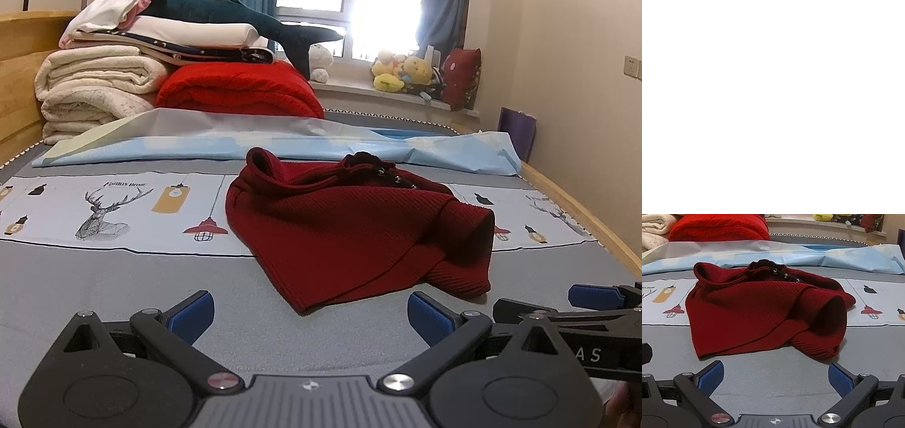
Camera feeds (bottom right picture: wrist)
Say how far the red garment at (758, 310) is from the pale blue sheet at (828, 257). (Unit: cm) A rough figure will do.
About 53 cm.
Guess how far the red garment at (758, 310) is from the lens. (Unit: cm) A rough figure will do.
About 45 cm.
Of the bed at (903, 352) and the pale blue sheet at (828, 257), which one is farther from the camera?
The pale blue sheet.
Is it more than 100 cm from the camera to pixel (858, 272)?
Nope.
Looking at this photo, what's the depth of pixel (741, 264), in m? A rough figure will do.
About 0.81 m.
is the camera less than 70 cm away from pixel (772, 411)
Yep.
